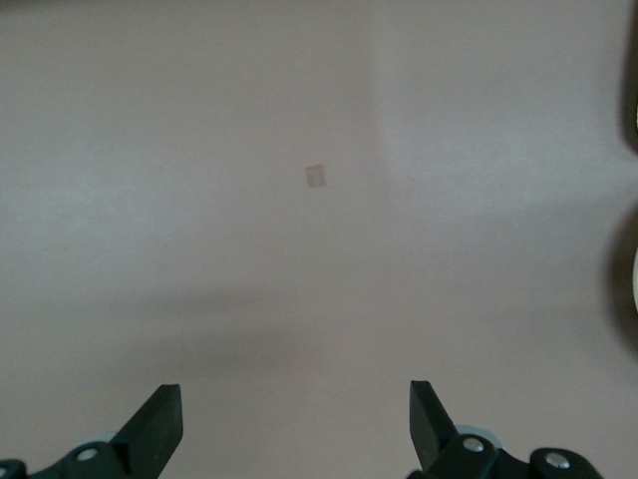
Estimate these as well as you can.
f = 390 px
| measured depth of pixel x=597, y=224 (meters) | 0.512 |
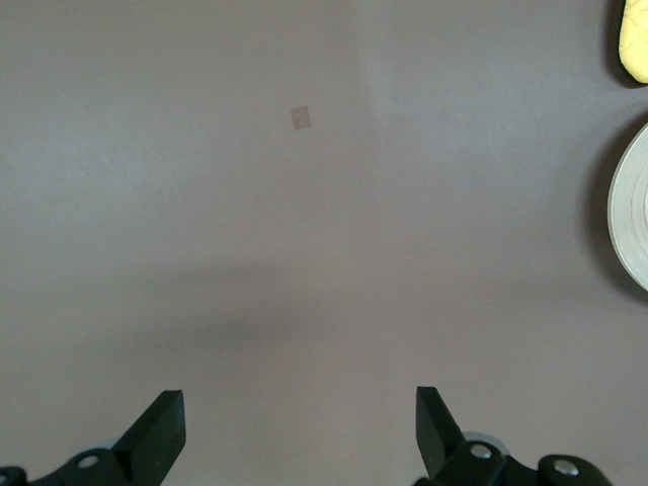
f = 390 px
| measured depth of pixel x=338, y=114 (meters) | 0.544 |
